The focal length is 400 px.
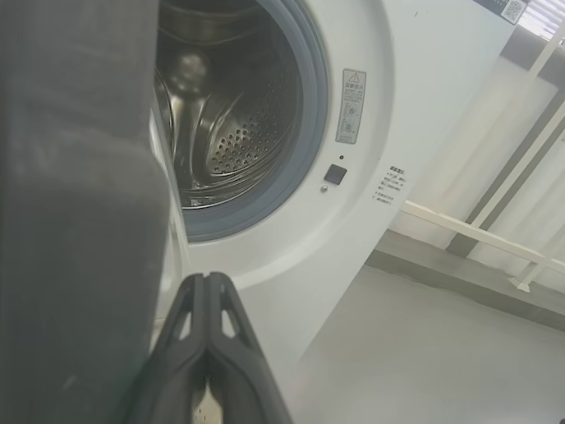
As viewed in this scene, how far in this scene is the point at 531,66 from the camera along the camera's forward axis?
1.31 metres

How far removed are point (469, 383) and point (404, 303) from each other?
0.959ft

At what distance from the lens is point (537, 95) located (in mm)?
1352

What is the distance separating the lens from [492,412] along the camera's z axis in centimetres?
104.8

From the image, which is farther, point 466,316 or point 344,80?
point 466,316

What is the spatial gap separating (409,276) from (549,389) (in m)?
0.50

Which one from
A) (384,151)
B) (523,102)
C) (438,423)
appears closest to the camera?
(384,151)

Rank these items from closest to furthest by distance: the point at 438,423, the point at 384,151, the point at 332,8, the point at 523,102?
the point at 332,8 → the point at 384,151 → the point at 438,423 → the point at 523,102

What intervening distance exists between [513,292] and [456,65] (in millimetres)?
1432

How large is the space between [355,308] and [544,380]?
1.994 ft

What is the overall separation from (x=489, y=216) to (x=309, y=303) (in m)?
1.20

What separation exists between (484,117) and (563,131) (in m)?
0.26

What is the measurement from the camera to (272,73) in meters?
0.45

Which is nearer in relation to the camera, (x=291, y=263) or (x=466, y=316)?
(x=291, y=263)

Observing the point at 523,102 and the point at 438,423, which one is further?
the point at 523,102

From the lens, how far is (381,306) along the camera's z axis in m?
1.27

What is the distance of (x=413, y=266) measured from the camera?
1.55 meters

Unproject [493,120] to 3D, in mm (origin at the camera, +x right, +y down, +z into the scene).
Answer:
(656, -287, 1388)

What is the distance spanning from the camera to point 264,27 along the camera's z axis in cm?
41.3

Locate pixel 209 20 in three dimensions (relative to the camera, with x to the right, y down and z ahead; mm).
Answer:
(-75, -198, 412)

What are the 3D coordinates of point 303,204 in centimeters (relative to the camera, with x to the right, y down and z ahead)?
(2.5, -0.9, 52.4)

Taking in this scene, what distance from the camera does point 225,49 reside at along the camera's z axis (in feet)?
1.45

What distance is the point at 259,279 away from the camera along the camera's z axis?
0.55m
